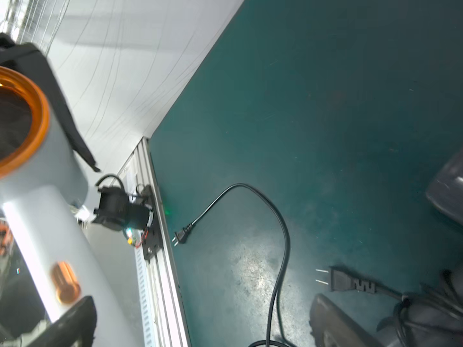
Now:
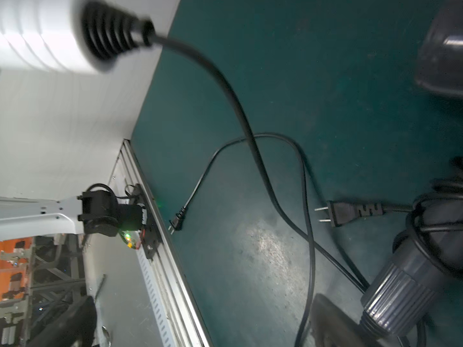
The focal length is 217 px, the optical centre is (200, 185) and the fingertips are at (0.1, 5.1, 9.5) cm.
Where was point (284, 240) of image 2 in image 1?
[282, 286]
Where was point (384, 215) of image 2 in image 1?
[375, 294]
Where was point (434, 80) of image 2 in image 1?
[442, 201]
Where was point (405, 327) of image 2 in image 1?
out of view
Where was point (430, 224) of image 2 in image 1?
[413, 321]
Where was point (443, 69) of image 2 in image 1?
[451, 196]
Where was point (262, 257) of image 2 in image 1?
[258, 294]
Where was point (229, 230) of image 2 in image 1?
[232, 260]
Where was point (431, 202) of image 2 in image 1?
[417, 301]
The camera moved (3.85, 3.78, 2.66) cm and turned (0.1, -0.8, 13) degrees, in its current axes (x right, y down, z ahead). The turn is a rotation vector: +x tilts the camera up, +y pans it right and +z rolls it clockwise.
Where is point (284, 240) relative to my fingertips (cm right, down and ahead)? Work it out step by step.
In image 1: (282, 286)
Lens distortion: small, but non-square pixels can throw off triangulation
Depth ≈ 27.6 cm
Right of the camera ≈ 10.8 cm
Down from the camera ≈ 6.6 cm
From the fingertips = (right, down, depth) - fingertips = (10.8, 6.6, 27.6) - (0.1, 5.1, 9.5) = (10.7, 1.5, 18.1) cm
Between the fingers? no
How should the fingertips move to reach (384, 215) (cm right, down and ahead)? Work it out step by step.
In image 1: (375, 294)
Lens distortion: small, but non-square pixels can throw off triangulation
Depth ≈ 20.5 cm
Right of the camera ≈ 17.4 cm
Down from the camera ≈ 2.6 cm
From the fingertips = (right, down, depth) - fingertips = (17.4, 2.6, 20.5) - (0.1, 5.1, 9.5) = (17.3, -2.5, 11.0) cm
Between the fingers? no
